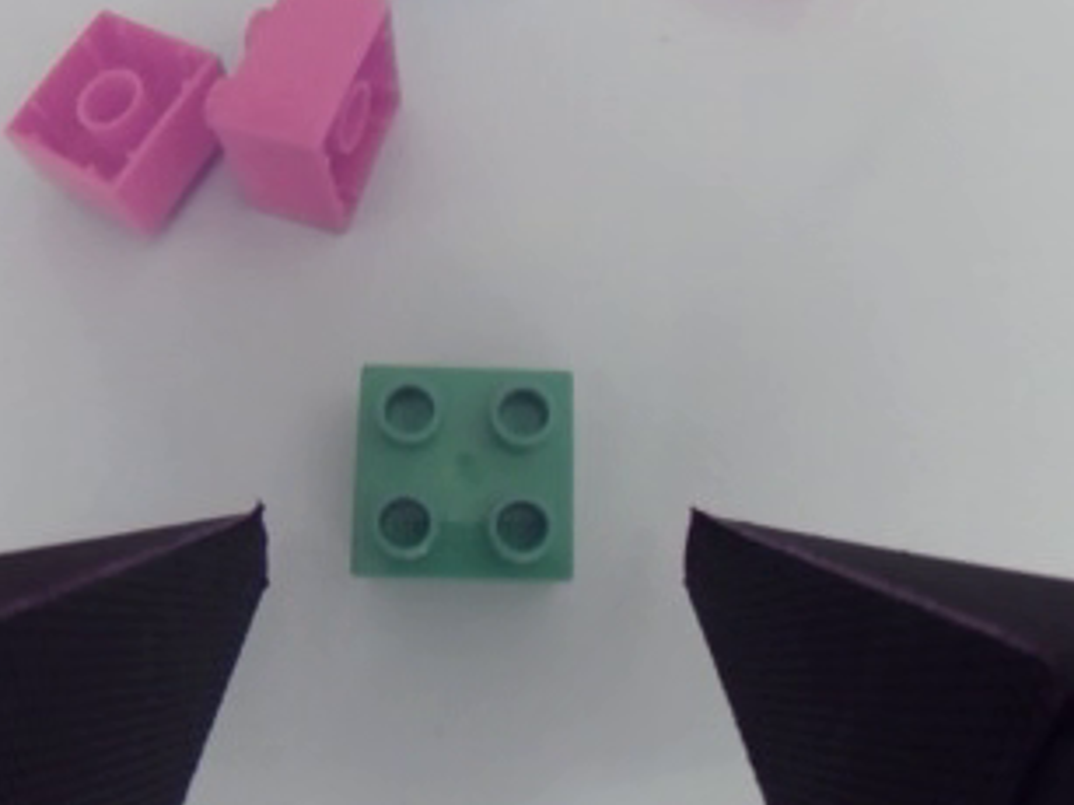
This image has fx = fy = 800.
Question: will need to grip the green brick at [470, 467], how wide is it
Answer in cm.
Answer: 3.1

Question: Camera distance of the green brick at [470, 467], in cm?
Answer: 11.2

